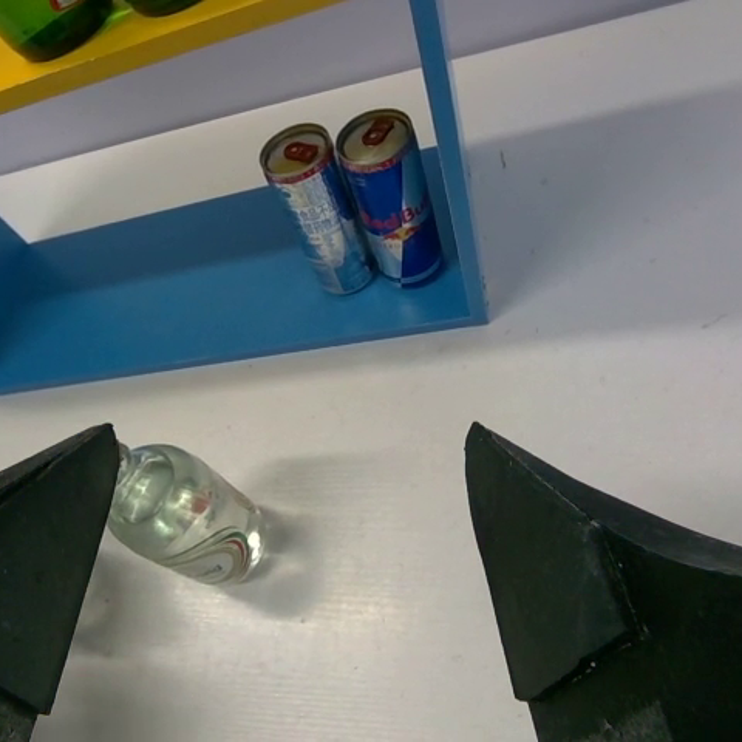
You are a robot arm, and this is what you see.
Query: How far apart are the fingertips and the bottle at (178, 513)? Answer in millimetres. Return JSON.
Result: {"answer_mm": 207}
